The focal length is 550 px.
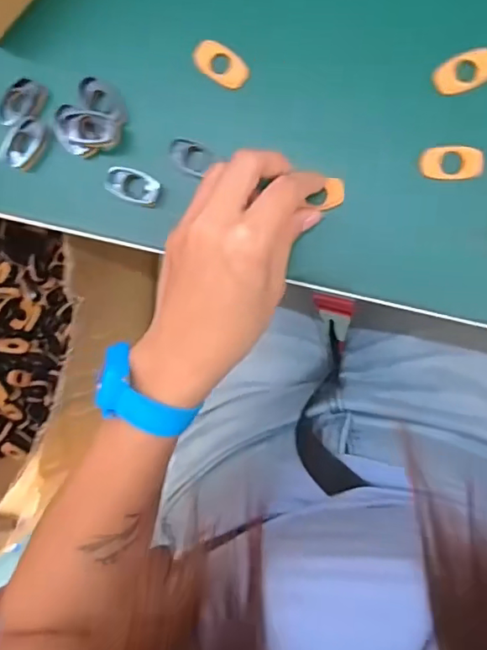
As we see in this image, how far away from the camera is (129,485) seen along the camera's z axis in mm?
309

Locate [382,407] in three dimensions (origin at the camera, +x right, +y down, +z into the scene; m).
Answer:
(0.114, 0.068, 0.464)

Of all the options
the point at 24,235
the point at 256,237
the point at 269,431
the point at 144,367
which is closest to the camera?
the point at 256,237

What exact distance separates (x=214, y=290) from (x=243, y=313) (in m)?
0.019

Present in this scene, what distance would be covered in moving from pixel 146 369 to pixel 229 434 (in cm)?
19.6

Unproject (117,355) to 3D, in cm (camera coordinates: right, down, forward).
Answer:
(-7.0, 1.7, 30.4)

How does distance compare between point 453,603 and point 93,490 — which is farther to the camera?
point 93,490

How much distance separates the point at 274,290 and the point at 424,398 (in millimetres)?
240

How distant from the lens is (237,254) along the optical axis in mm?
262

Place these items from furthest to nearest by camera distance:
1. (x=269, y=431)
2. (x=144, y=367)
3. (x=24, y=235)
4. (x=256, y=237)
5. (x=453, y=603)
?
(x=24, y=235) → (x=269, y=431) → (x=144, y=367) → (x=256, y=237) → (x=453, y=603)

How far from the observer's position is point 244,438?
47.0 cm

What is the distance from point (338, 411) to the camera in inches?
18.02

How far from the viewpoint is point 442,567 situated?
22.3 cm

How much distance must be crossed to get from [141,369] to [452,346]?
306 millimetres

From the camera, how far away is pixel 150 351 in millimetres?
298

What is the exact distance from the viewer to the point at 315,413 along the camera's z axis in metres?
0.455

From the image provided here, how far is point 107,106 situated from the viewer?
0.328 m

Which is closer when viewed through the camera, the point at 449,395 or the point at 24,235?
the point at 449,395

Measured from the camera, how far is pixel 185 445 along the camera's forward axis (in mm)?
481

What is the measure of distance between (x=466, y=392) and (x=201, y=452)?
22.6cm

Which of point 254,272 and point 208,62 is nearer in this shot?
point 254,272

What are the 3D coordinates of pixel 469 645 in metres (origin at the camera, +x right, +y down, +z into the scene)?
(0.079, 0.112, 0.203)

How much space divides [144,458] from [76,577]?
74mm
